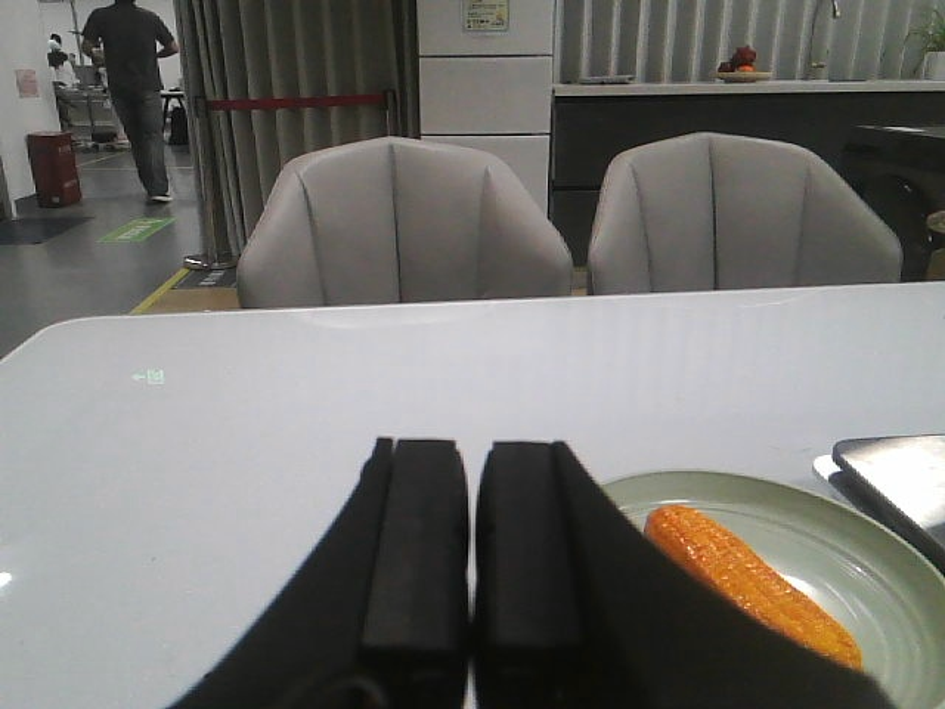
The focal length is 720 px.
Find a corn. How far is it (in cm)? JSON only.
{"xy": [694, 539], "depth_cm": 36.9}
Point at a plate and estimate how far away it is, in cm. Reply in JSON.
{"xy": [845, 560], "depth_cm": 39.7}
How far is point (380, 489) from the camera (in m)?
0.099
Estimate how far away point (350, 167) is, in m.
1.141
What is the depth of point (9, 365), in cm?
70.7
